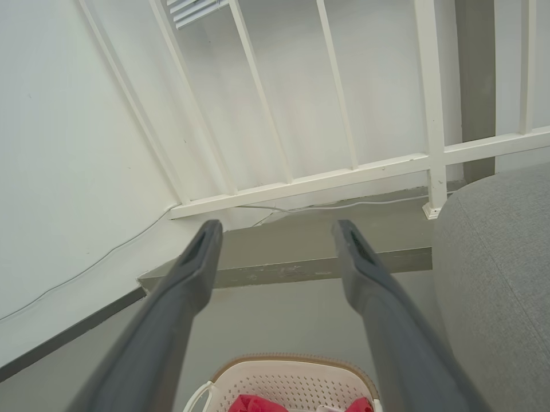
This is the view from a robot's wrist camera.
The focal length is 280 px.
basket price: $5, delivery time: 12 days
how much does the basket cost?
$5
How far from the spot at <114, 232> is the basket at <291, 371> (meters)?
Looks like 0.744 meters.
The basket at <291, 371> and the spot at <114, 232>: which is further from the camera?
The spot at <114, 232> lies farther out.
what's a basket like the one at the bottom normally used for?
holding laundry or household items
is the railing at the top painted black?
no, it's white
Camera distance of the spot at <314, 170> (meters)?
1.081 meters.
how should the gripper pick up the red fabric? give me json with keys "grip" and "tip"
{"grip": "pinch a fold of the fabric", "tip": "lift slowly so it doesn't snag on the rim"}
